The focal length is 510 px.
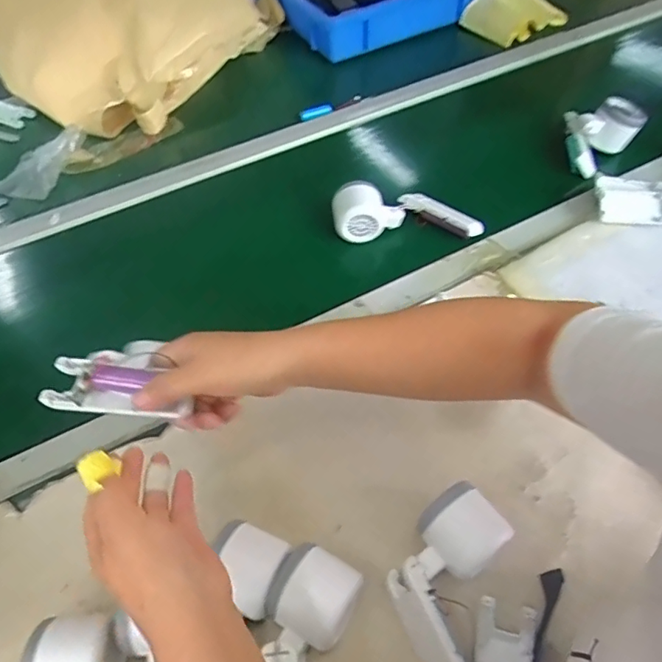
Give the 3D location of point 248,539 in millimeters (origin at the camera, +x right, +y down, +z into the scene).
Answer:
(-65, 165, 401)

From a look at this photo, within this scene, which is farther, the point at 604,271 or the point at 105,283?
the point at 105,283

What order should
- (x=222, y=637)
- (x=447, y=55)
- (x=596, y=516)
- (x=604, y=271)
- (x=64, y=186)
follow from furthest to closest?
(x=447, y=55), (x=64, y=186), (x=604, y=271), (x=596, y=516), (x=222, y=637)

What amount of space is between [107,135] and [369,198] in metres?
0.444

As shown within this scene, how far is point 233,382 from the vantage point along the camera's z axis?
365 mm

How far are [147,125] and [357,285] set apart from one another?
412 mm

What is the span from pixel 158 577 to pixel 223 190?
1.582 ft

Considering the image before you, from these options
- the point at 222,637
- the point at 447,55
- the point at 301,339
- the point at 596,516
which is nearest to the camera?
the point at 222,637

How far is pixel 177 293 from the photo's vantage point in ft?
2.247

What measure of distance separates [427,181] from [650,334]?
2.976ft

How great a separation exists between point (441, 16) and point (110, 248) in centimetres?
73.0

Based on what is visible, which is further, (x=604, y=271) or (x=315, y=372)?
(x=604, y=271)

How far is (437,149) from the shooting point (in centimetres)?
102.6

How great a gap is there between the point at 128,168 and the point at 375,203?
0.400 metres

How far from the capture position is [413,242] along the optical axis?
0.653 meters

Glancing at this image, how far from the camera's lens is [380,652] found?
381 millimetres

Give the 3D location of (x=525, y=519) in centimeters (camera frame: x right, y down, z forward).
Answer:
(16.8, 16.3, 43.8)

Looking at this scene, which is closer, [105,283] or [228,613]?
[228,613]

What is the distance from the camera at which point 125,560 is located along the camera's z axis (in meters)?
0.268

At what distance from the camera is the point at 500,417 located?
0.477m

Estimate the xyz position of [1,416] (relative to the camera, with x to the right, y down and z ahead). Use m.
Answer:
(-0.637, 0.166, 0.981)

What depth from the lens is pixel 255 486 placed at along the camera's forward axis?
1.606 feet

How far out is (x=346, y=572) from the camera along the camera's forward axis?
0.381m
